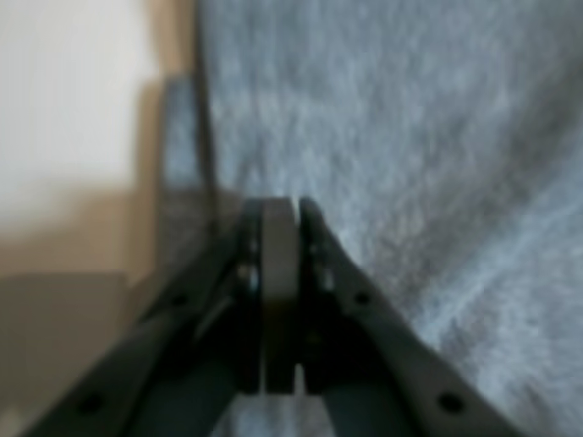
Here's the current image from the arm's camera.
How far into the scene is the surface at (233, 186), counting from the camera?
Approx. 0.141 metres

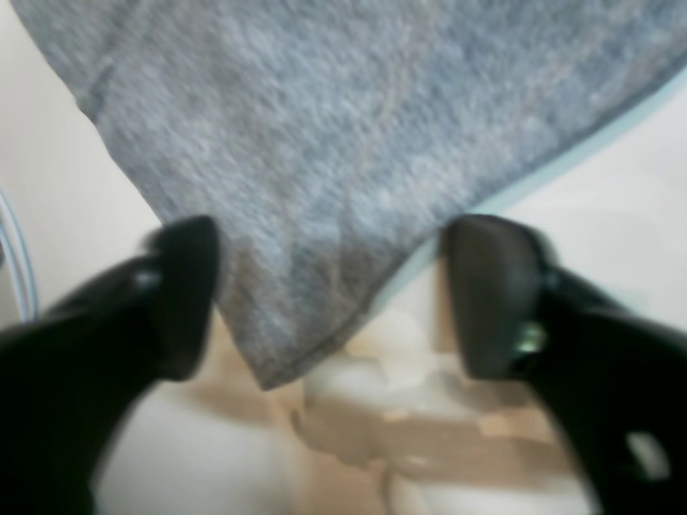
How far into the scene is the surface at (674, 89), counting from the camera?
Approx. 0.097 metres

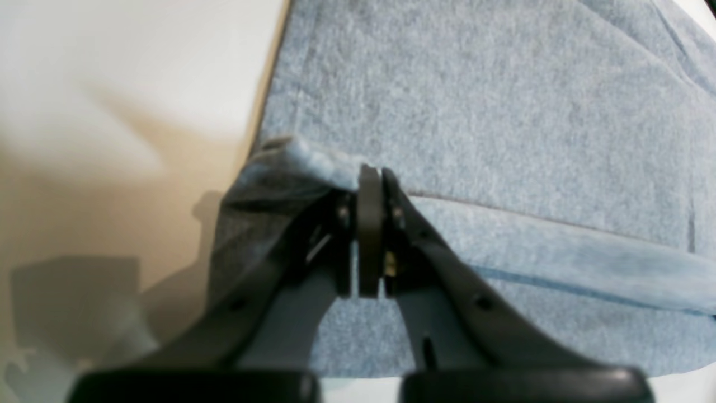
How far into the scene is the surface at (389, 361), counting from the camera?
Approx. 0.178 metres

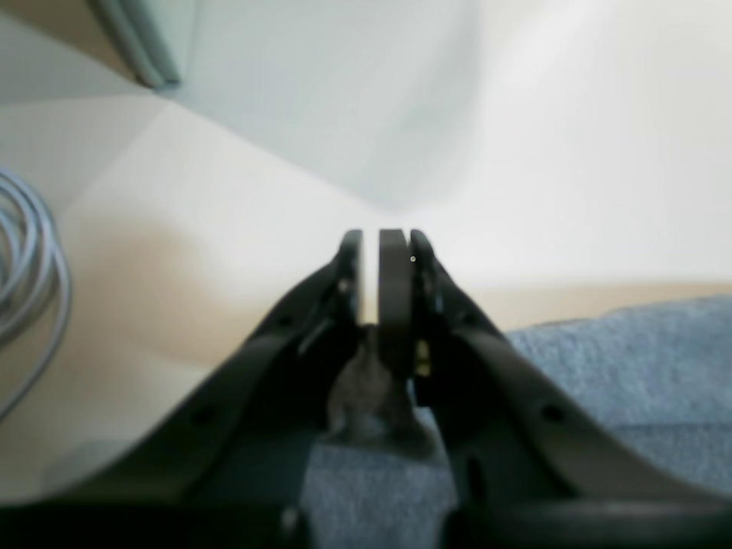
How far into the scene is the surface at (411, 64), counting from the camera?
Approx. 0.250 metres

